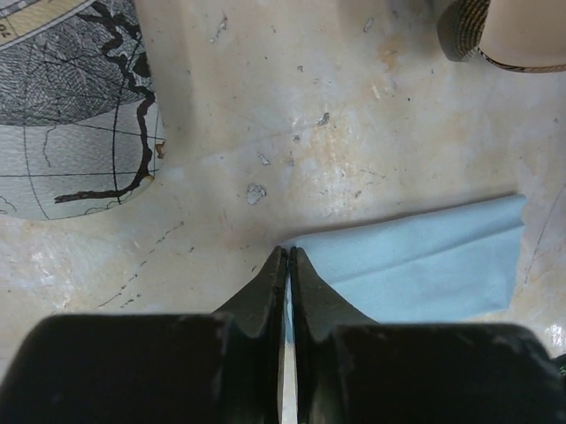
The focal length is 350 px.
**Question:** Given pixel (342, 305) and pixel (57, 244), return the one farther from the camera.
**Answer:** pixel (57, 244)

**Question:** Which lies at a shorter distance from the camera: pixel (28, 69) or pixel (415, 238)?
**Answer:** pixel (28, 69)

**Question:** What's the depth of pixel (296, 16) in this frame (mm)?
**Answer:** 135mm

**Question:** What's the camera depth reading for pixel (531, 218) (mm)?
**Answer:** 192mm

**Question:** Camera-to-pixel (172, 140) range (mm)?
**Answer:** 134mm

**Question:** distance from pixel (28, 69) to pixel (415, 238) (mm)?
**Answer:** 162mm

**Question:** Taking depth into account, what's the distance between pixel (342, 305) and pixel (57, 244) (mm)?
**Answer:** 113mm

